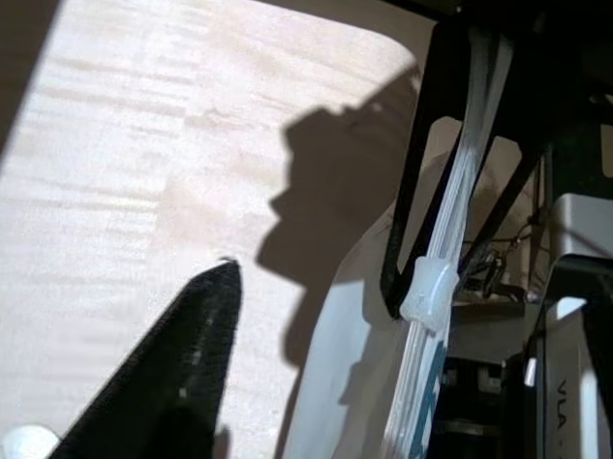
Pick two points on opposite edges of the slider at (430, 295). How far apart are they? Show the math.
Physical size ≈ 1.2 cm
Endpoints: (421, 324), (443, 259)
Size in the image = √((443 - 421)² + (324 - 259)²) = 69 px
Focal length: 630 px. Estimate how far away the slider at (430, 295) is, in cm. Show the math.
Distance = focal length × physical size / size in the image = 630 × 1.2 / 69 = 11.0 cm
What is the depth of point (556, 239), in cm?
46.6
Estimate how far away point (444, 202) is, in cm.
11.9
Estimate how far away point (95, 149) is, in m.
0.31
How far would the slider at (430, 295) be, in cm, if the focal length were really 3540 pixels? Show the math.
Distance = focal length × physical size / size in the image = 3540 × 1.2 / 69 = 61.6 cm
